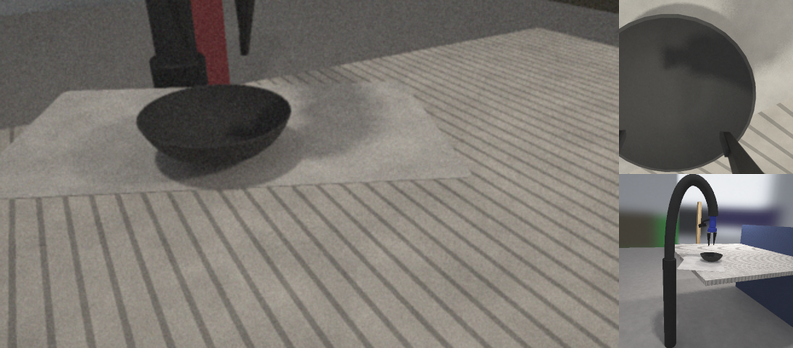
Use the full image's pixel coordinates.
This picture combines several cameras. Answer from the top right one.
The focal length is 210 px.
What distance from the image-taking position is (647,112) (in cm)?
24.5

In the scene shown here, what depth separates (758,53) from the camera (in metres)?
0.243

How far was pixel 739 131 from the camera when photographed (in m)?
0.224

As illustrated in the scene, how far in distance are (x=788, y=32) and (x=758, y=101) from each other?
0.084m

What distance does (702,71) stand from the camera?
23.7 cm

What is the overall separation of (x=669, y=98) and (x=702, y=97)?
0.038 m

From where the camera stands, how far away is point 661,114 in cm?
24.9

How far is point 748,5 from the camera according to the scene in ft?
0.733

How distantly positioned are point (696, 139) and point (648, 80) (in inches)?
3.47

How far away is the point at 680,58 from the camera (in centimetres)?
22.9

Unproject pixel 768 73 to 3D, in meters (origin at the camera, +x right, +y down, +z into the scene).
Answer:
(0.072, -0.016, 0.253)

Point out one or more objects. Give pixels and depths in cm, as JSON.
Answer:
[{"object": "bowl", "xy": [670, 91], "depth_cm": 24.1}]

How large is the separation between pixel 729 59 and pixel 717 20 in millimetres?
46

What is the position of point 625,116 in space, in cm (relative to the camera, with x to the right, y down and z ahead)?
(-9.0, 3.3, 23.1)

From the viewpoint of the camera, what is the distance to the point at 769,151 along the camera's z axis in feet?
0.965
